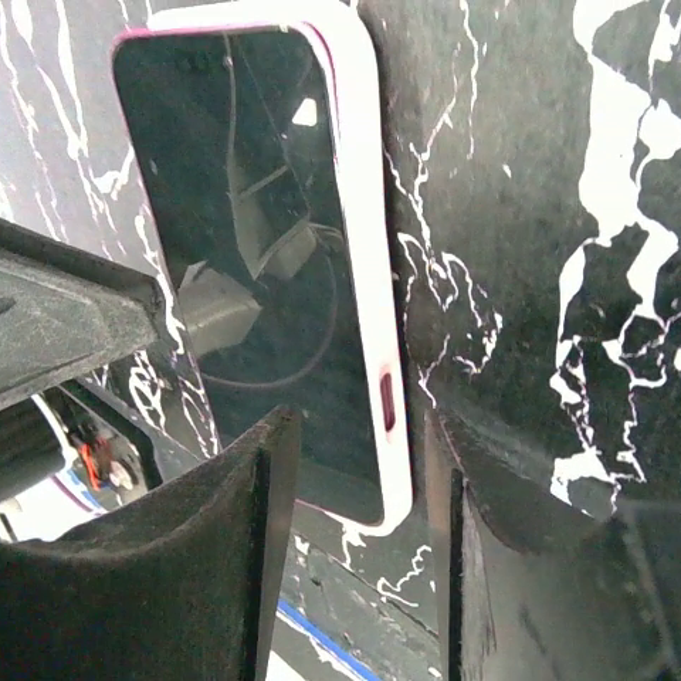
How much lateral travel brings the tool tip in line with the phone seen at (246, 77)?
A: left: 1in
B: right: 1in
A: left: 1in
What forward advance puts the fingertips level with the phone?
A: 2in
B: 3in
C: 7in
D: 5in
A: 2in
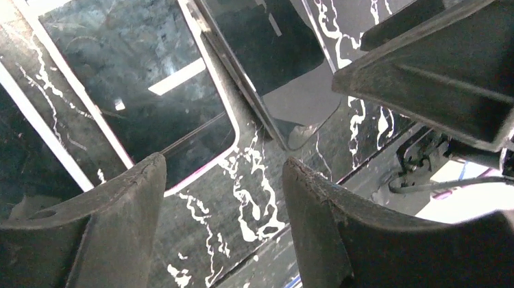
How much lateral travel brings the tool tip in line with the phone seen at (264, 37)?
A: left: 1in
B: right: 1in
B: right: 1in
What forward advance puts the fingertips level with the phone seen at (264, 37)?
A: 4in
B: 3in
A: 4in
